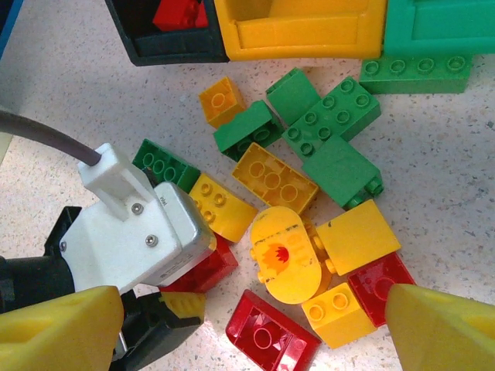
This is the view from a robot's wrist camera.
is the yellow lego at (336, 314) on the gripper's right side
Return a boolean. true
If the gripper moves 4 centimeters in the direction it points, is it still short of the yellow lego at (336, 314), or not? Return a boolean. true
